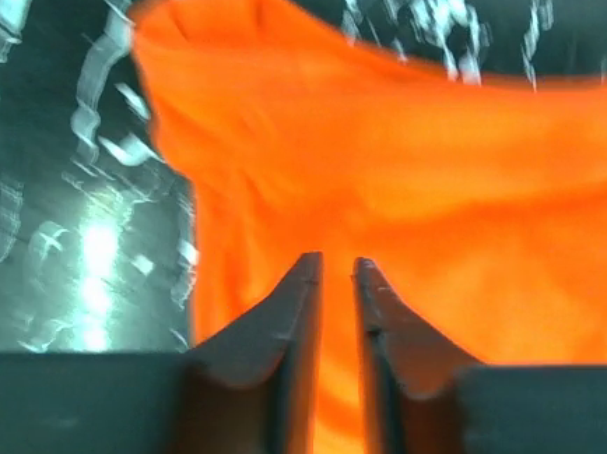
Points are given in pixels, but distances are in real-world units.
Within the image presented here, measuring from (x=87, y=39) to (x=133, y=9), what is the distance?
0.074 ft

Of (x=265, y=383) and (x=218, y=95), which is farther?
(x=218, y=95)

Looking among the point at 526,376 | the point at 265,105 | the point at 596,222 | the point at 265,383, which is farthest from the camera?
the point at 596,222

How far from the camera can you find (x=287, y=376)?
77 millimetres

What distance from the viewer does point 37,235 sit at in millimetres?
234

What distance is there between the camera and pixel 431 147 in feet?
0.71

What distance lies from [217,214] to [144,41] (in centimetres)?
7.4

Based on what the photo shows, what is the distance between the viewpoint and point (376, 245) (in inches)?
8.61

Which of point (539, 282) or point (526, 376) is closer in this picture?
point (526, 376)

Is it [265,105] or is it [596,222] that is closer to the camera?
[265,105]

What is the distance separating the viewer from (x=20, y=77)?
22.6 cm

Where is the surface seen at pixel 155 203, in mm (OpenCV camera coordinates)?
(-62, -10, 236)

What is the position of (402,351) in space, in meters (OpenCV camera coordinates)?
(0.015, 0.019, 0.083)

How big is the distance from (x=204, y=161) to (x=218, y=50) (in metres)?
0.04

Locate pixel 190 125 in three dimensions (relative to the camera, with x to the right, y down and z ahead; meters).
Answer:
(-0.044, -0.040, 0.216)

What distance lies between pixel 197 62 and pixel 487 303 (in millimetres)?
151

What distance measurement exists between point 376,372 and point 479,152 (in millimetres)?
164

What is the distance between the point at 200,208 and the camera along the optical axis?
230 mm

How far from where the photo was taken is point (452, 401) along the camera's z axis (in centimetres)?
3.8

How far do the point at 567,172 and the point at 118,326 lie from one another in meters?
0.20

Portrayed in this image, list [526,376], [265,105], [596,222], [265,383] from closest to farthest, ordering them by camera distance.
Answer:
1. [526,376]
2. [265,383]
3. [265,105]
4. [596,222]

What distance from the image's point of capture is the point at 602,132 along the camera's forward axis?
227mm

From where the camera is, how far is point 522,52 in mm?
243
